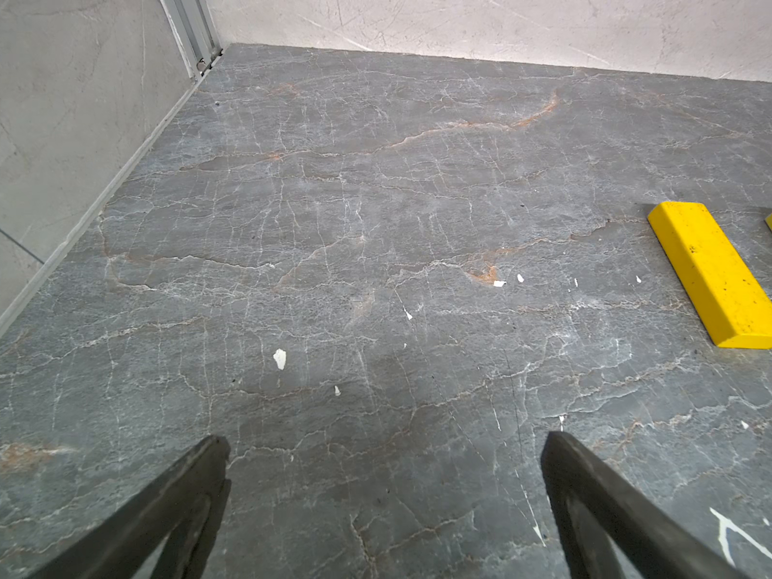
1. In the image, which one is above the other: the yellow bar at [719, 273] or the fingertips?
The yellow bar at [719, 273]
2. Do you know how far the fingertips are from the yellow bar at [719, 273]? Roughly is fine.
About 21 cm
